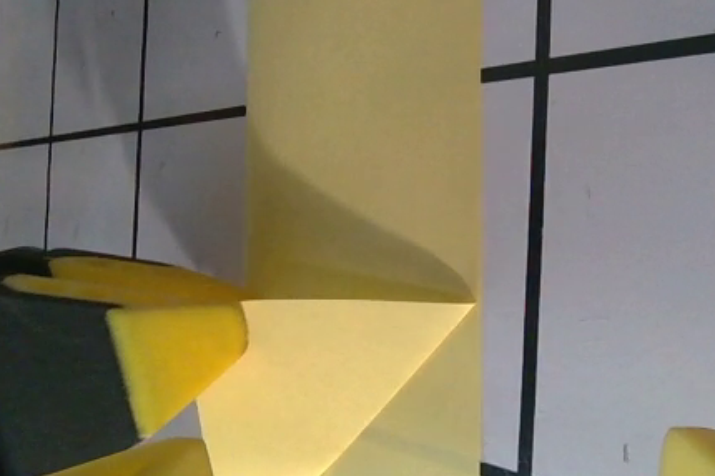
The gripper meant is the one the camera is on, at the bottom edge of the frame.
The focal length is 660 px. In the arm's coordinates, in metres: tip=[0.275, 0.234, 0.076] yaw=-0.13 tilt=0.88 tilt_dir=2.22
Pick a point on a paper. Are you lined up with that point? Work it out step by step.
Paper: at (341, 428)
Where the gripper would land if lowered straight down: (626, 409)
Error right in the picture ≈ -0.090 m
Error up in the picture ≈ -0.013 m
Picture right, in the arm's axes = (cos(yaw), sin(yaw)) = (cos(-0.13), sin(-0.13)) = (0.992, -0.130)
Picture up, in the arm's axes = (-sin(yaw), cos(yaw)) = (0.130, 0.992)
Move = error right × picture right + error up × picture up = -0.090 × (0.992, -0.130) + (-0.013) × (0.130, 0.992) = (-0.091, -0.001) m
New position = tip + move = (0.275, 0.234) + (-0.091, -0.001) = (0.184, 0.233) m
Distance to move = √((-0.091)² + (-0.001)²) = 0.091 m
Lined up (within 0.02 m)? 0.091 ≥ 0.02, so no
